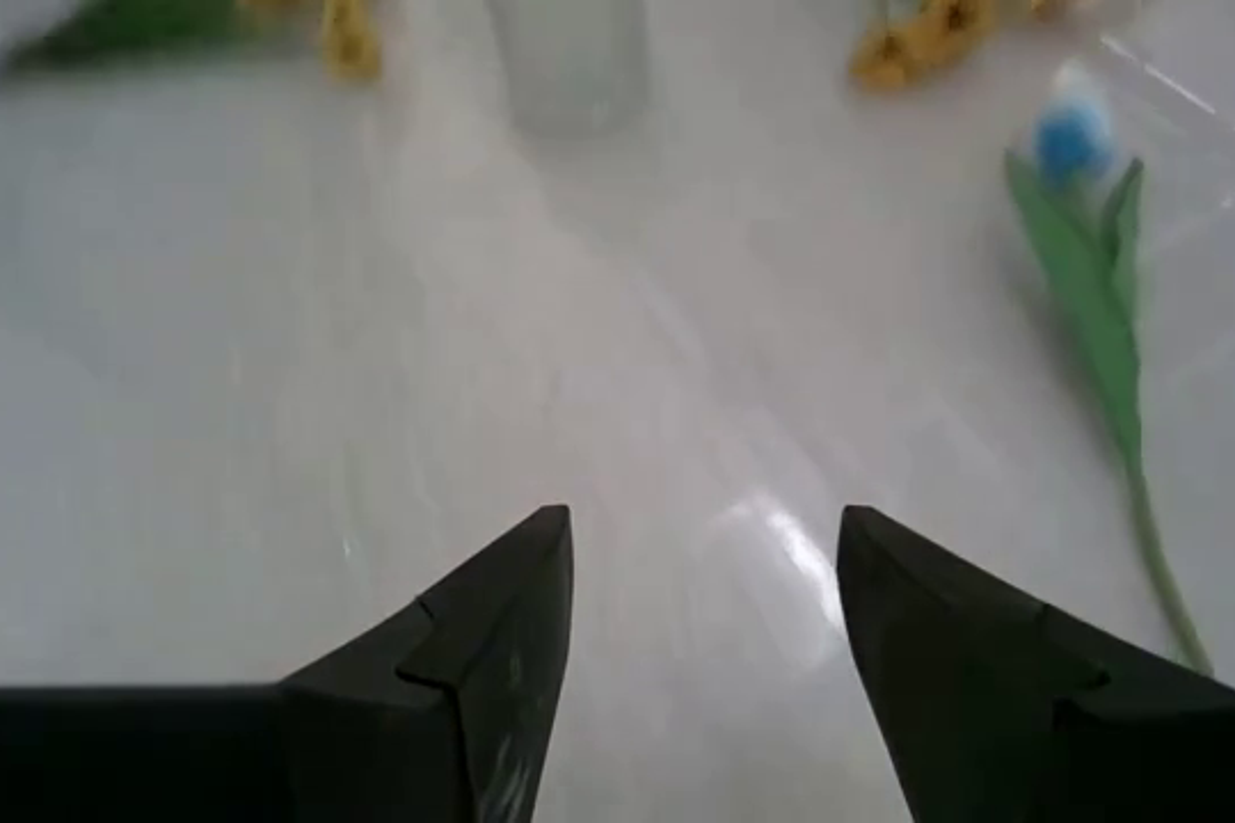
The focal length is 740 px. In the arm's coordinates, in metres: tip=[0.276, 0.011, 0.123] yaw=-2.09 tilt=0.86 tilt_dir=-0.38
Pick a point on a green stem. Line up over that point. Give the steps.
Green stem: at (1149, 538)
Where the gripper would land: (735, 669)
Offset right in the picture ≈ 0.120 m
Offset up in the picture ≈ 0.033 m
Picture right, in the arm's axes = (cos(yaw), sin(yaw)) = (cos(-2.09), sin(-2.09)) = (-0.496, -0.868)
Picture up, in the arm's axes = (-sin(yaw), cos(yaw)) = (0.868, -0.496)
Move = offset right × picture right + offset up × picture up = 0.120 × (-0.496, -0.868) + 0.033 × (0.868, -0.496) = (-0.031, -0.121) m
Goal = tip + move = (0.276, 0.011) + (-0.031, -0.121) = (0.245, -0.110) m
Length of the move = √((-0.031)² + (-0.121)²) = 0.125 m
Lined up to begin with (within 0.02 m)? 0.125 ≥ 0.02, so no
